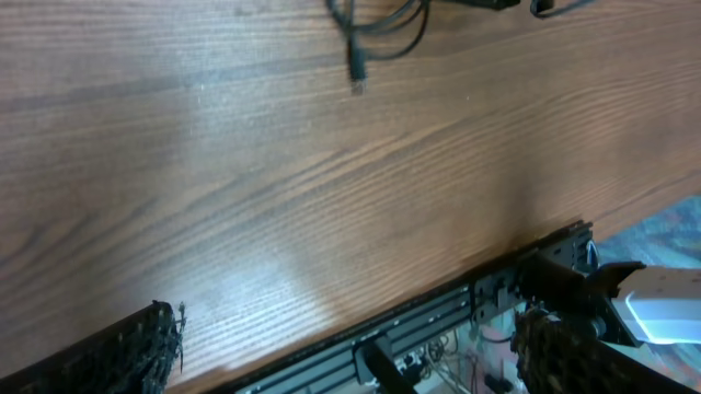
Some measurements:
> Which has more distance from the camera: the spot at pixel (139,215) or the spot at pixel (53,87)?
the spot at pixel (139,215)
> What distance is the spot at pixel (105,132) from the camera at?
27.0 centimeters
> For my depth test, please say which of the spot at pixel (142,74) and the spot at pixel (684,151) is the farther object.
the spot at pixel (684,151)
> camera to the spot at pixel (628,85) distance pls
53.8 centimeters
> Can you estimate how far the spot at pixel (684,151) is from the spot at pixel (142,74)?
86.7 centimeters
